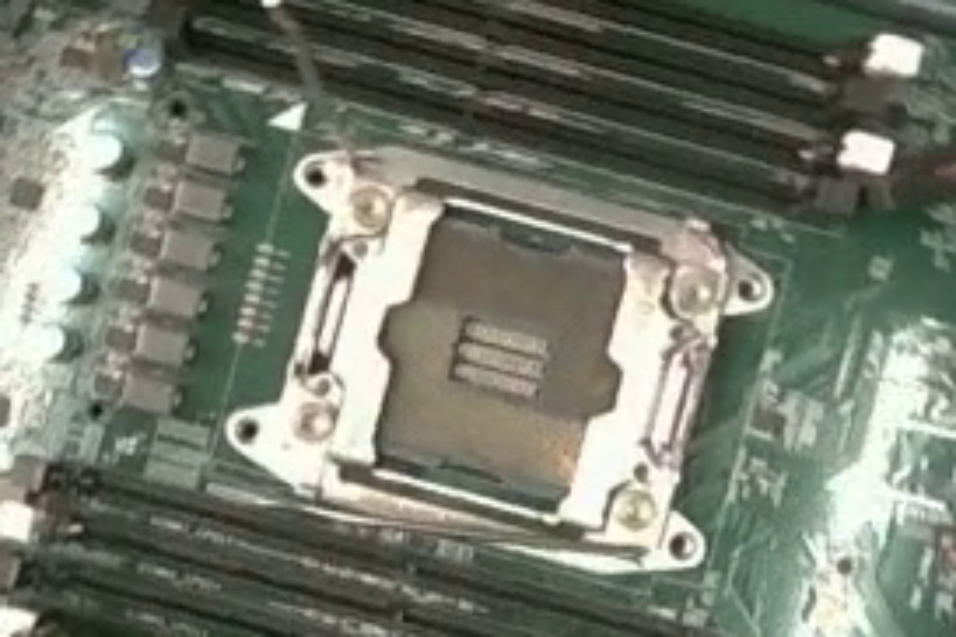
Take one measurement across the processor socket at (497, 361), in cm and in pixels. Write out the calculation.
Physical size: about 8.4 cm
Edges: (304, 312), (694, 411)
Apparent size = sqrt((694 - 304)^2 + (411 - 312)^2) = 402 px
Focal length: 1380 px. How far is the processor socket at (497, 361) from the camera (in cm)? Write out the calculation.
Depth = focal length * physical size / apparent size = 1380 * 8.4 / 402 = 28.8 cm
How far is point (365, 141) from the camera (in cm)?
29.4
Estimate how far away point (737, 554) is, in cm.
29.2
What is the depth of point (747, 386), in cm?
29.2
